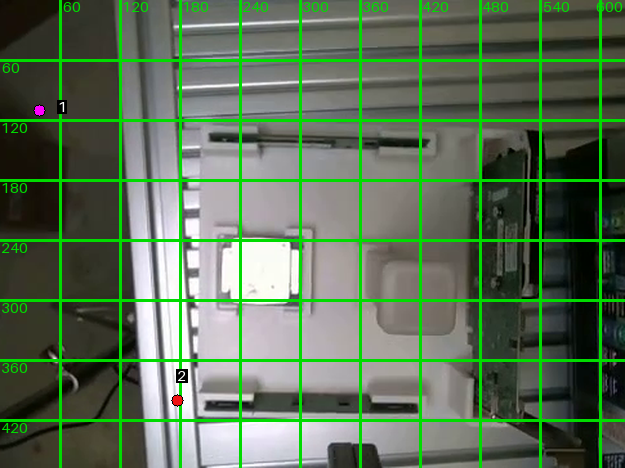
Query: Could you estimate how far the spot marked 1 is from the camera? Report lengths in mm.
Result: The spot marked 1 sits about 1215 millimetres away.
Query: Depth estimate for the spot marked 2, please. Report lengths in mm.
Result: Roughly 340 millimetres from the viewpoint.
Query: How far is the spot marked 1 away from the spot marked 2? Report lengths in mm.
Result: They're about 1112 millimetres apart.
